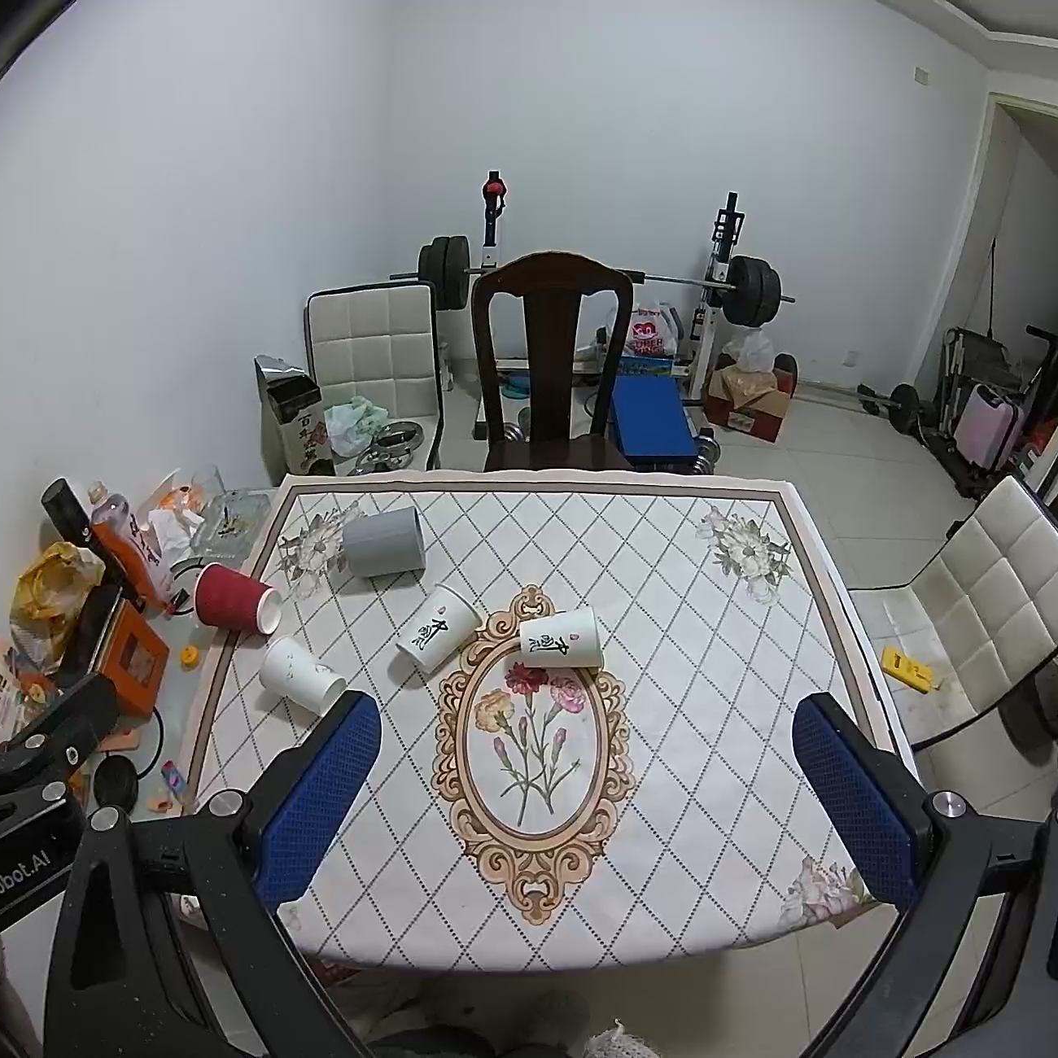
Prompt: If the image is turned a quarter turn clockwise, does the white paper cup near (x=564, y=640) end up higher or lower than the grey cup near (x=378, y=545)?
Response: lower

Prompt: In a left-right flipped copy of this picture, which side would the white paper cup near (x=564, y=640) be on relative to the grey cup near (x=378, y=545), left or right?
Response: left

